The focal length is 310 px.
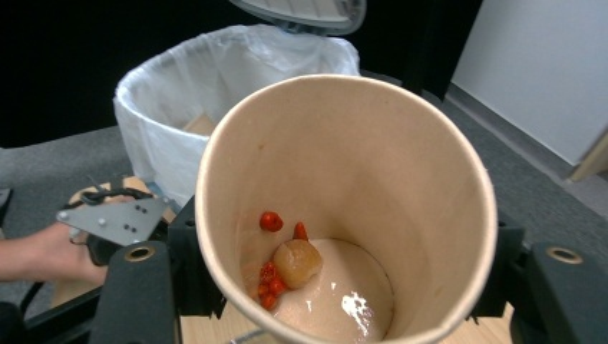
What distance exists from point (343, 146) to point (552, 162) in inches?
64.62

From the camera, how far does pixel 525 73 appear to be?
1361mm

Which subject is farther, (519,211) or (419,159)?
(519,211)

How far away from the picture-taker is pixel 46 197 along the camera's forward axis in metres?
1.320

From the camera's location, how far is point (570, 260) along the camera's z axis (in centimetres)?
6.3

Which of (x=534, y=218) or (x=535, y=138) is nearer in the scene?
(x=534, y=218)

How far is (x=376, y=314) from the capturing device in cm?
11.9

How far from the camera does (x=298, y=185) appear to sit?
13.3 cm

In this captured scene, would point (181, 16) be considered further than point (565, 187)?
No

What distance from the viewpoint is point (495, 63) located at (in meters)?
1.479

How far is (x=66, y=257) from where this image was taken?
0.321 metres

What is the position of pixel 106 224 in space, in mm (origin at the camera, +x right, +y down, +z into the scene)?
(-175, 47, 276)

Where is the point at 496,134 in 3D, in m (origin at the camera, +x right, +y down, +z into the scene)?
(0.974, -0.190, 1.555)

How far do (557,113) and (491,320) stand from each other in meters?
1.318

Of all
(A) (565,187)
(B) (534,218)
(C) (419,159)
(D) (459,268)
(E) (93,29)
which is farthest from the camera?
(A) (565,187)

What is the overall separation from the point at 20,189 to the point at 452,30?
1.995 meters

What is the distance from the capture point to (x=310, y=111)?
0.335ft

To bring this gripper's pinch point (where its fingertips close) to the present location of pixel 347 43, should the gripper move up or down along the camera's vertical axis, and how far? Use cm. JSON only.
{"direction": "up", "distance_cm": 14.5}

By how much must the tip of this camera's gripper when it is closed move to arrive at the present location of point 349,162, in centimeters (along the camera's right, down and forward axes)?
(0.9, -1.0, 1.0)

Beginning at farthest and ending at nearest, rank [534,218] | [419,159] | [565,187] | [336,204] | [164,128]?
[565,187]
[534,218]
[164,128]
[336,204]
[419,159]

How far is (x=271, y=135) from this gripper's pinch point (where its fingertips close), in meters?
0.029

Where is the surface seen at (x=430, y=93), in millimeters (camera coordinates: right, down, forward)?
(686, -418, 1664)

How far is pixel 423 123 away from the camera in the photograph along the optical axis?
8.9 cm

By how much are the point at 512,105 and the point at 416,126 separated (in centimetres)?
170.1

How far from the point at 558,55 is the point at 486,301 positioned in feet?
5.158

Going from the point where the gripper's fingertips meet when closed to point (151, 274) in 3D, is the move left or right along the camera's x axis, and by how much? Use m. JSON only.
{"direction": "left", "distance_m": 0.038}

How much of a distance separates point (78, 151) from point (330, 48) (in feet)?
5.418
